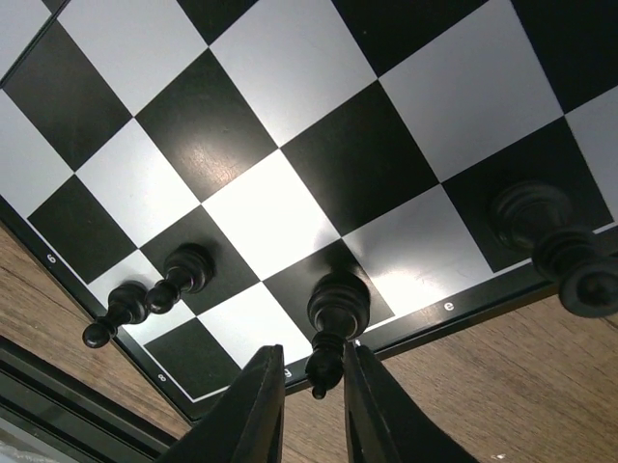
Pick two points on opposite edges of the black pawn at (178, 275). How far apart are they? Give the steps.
Physical size ≈ 2.5 cm
Opposite edges: (145, 297), (209, 256)
Size in pixels = √((209 - 145)² + (297 - 256)²) = 76 px
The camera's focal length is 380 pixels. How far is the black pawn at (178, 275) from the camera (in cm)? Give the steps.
Depth = focal length · physical size / size in pixels = 380 · 2.5 / 76 = 12.5 cm
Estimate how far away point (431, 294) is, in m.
0.114
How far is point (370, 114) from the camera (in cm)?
9.6
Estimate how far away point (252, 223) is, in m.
0.116
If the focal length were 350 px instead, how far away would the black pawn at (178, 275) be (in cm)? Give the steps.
Depth = focal length · physical size / size in pixels = 350 · 2.5 / 76 = 11.5 cm
